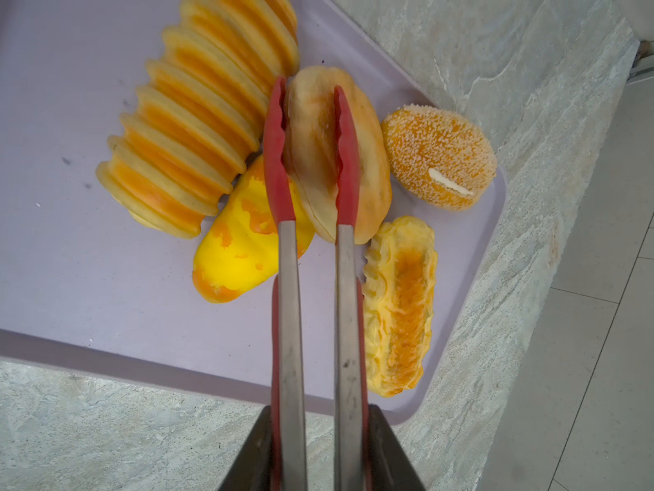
Q1. Tell me: the tray at (27,212) or point (417,75), which is nearer the camera?
A1. The tray at (27,212)

Q2. How far is the pale loaf at (311,145) from where the picture was taken?
A2. 147 mm

Q3. What's the distance to the fake bread at (179,140) from the camera position?
A3. 146 mm

Q4. How far does the camera sit from point (413,219)?
A4. 217 mm

